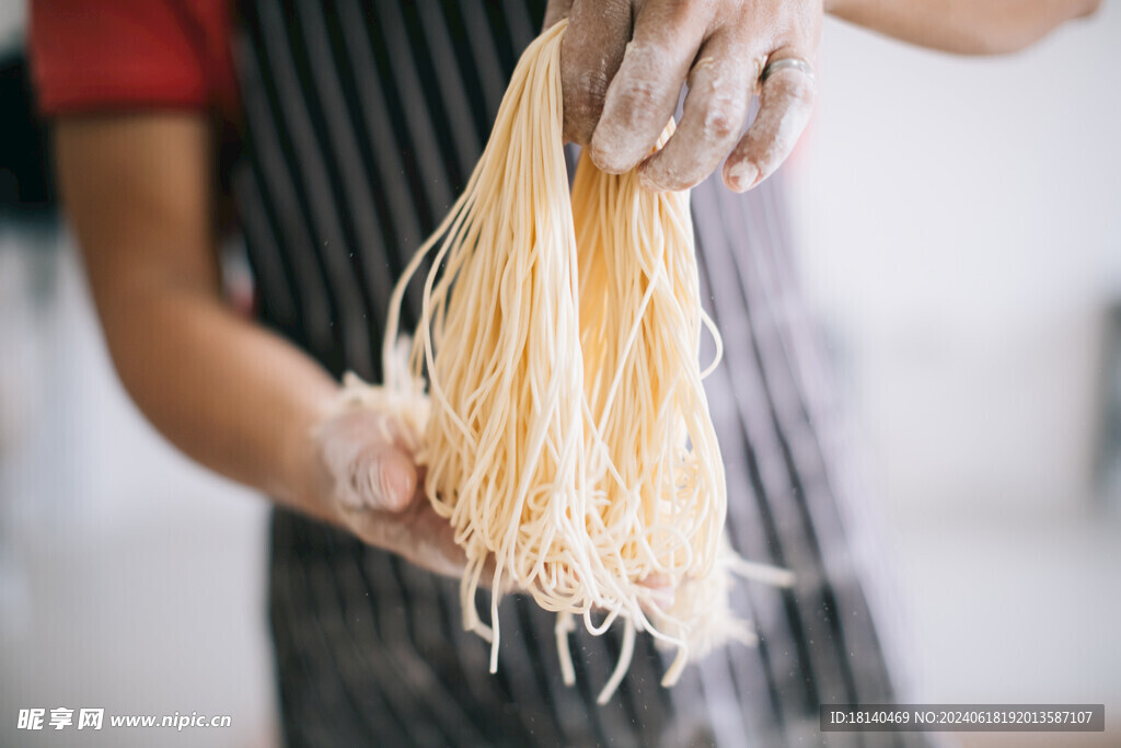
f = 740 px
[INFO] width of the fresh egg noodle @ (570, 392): 0.151 meters
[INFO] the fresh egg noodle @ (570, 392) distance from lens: 0.287 meters
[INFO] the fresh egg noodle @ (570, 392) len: 0.260 meters
